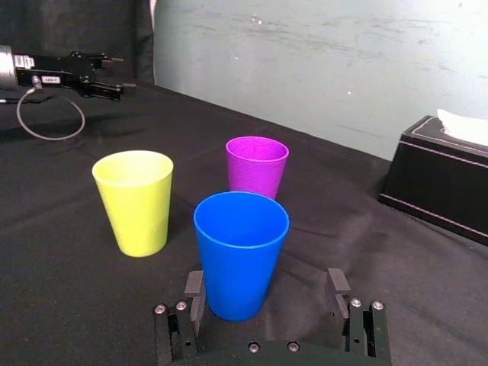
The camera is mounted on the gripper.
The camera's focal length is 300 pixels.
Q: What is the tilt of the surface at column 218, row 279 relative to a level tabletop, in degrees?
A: 81°.
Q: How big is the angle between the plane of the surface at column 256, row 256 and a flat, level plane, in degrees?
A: 82°.
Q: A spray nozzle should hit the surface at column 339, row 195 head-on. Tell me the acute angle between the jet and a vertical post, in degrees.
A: 0°.
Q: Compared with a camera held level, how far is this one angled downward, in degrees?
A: 29°.
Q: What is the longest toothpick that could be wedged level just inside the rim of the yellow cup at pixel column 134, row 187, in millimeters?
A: 59 mm.
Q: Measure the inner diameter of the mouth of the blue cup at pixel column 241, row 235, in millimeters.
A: 62 mm.
